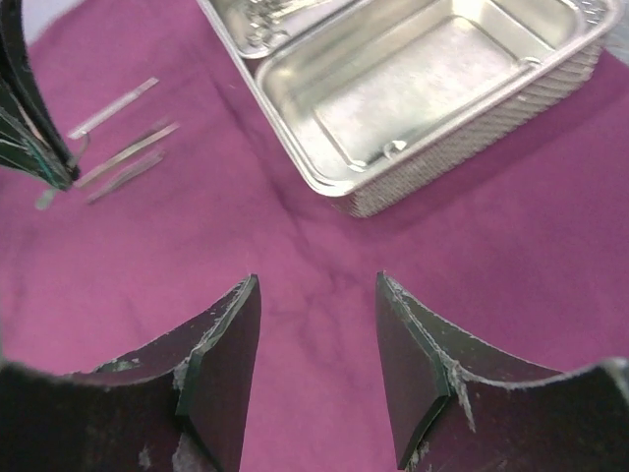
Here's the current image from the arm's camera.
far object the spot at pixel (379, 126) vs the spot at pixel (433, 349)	The spot at pixel (379, 126).
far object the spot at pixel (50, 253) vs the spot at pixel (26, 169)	The spot at pixel (50, 253).
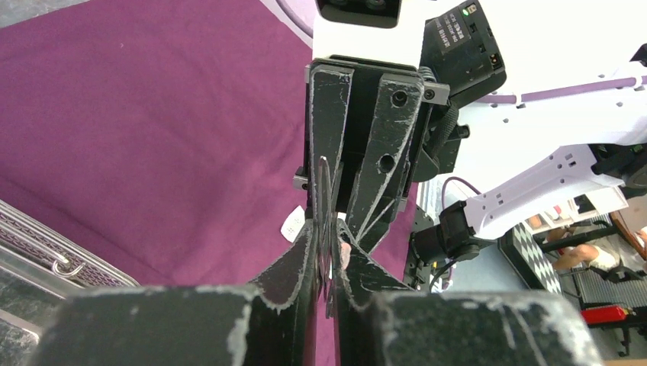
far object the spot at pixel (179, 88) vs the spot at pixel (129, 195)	The spot at pixel (179, 88).
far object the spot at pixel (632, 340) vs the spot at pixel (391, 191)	The spot at pixel (632, 340).
